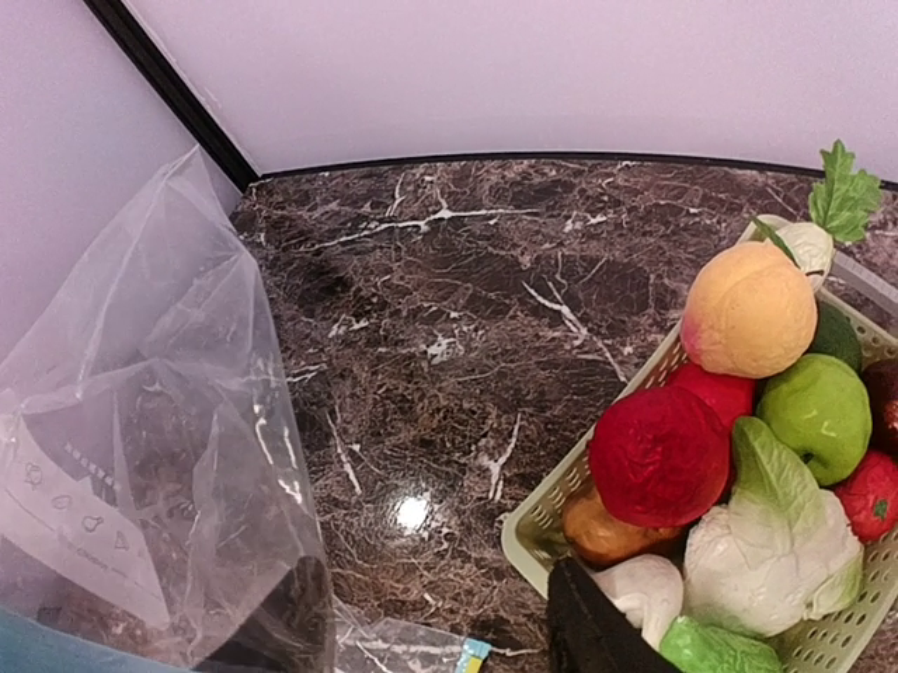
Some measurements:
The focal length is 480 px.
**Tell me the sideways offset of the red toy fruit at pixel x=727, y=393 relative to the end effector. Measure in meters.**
Right by 0.170m

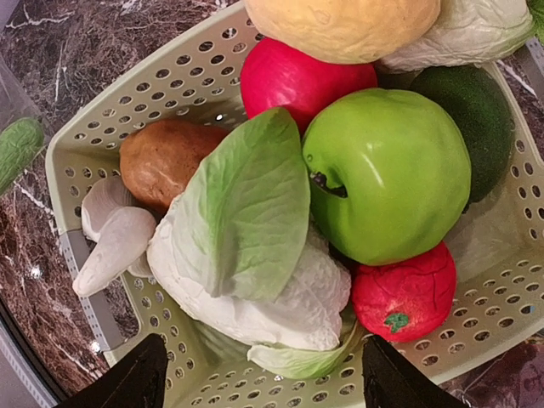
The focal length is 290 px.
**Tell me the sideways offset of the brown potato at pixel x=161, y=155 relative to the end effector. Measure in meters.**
Left by 0.060m

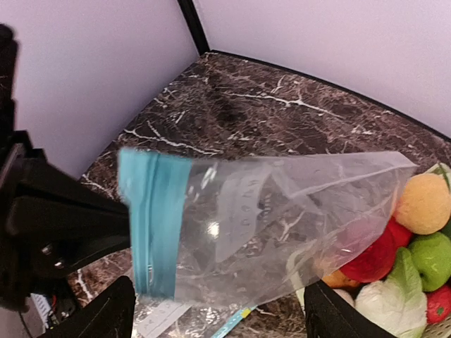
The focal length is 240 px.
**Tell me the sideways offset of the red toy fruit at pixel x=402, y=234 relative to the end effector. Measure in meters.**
Right by 0.234m

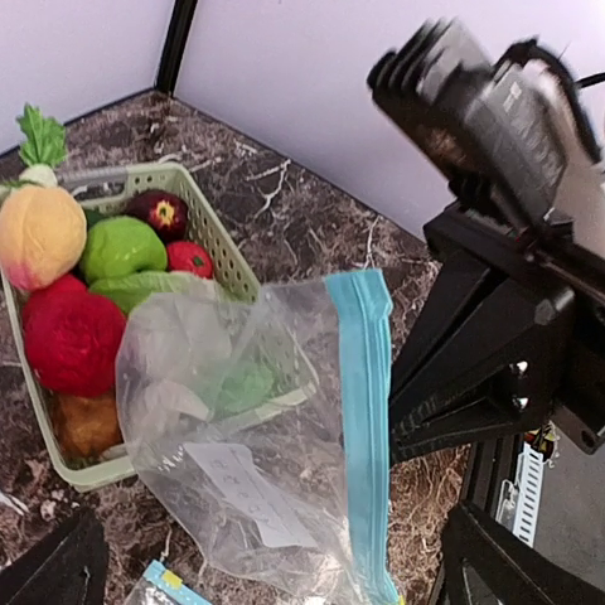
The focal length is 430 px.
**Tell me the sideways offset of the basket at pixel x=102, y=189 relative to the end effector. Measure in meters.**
Left by 0.176m

